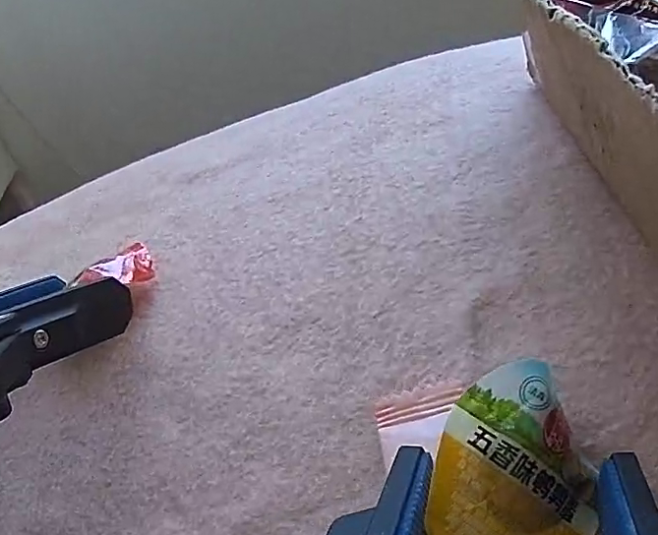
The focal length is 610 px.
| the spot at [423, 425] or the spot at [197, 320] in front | the spot at [423, 425] |
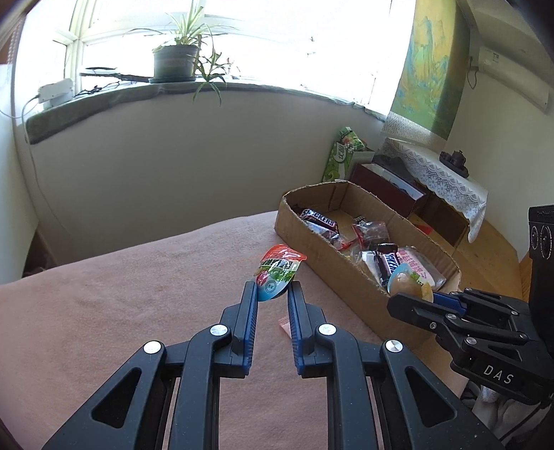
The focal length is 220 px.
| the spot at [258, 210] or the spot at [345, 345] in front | the spot at [345, 345] |
